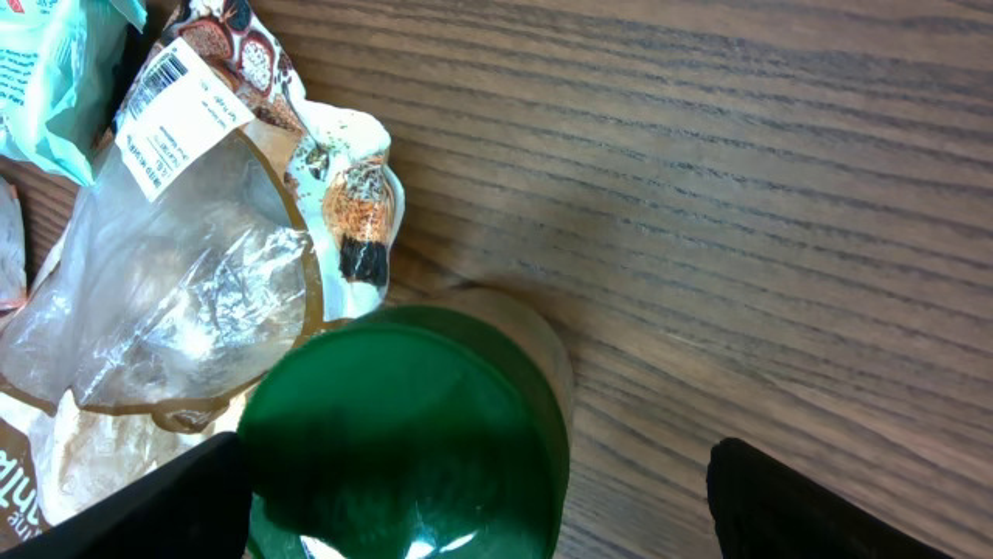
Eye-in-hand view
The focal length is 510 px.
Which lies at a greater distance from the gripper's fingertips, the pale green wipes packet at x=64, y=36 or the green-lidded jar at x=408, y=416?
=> The pale green wipes packet.
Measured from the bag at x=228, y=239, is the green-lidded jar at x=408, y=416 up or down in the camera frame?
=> Down.
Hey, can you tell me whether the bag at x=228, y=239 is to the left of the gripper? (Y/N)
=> Y.
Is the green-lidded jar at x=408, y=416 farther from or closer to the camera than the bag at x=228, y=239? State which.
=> Closer.
